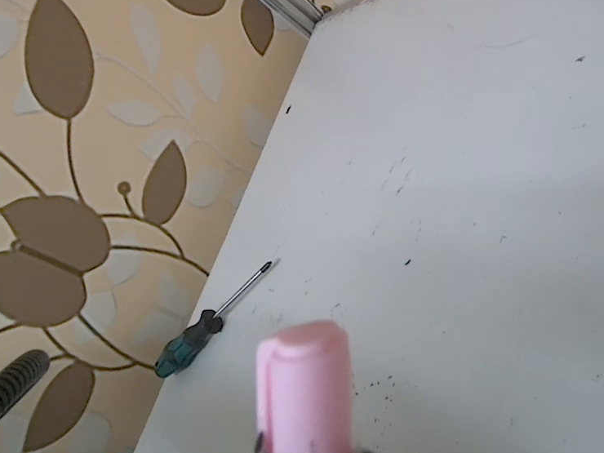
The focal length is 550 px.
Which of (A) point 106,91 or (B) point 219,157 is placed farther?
(B) point 219,157

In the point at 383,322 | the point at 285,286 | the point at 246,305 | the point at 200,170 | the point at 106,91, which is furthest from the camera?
the point at 200,170

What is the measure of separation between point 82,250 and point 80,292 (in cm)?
5.1

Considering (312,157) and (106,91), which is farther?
(106,91)

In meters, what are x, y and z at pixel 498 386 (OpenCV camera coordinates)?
(0.118, 0.088, 0.335)

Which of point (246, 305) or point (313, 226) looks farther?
point (246, 305)

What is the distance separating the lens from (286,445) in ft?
0.285

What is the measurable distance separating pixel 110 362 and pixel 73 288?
106 mm

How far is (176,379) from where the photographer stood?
67.6 cm

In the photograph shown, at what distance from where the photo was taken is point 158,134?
2.503ft

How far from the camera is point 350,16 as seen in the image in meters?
0.725

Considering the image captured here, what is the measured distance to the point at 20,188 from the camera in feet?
2.214

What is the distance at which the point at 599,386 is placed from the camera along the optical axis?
289mm

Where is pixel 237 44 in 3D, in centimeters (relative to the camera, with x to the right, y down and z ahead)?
(-9.6, -26.3, 82.1)

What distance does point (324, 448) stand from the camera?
0.284 feet

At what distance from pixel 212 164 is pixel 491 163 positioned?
48.4cm

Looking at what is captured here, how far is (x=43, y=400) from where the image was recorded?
70.4cm

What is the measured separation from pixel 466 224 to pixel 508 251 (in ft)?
0.147

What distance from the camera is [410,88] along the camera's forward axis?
1.759 feet

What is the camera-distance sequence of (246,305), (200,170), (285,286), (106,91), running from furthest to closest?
(200,170)
(106,91)
(246,305)
(285,286)

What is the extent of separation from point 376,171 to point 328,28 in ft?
1.055

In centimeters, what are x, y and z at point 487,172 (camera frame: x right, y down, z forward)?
(14.0, -3.9, 40.9)

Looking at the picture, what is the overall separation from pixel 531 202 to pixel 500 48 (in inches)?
6.07
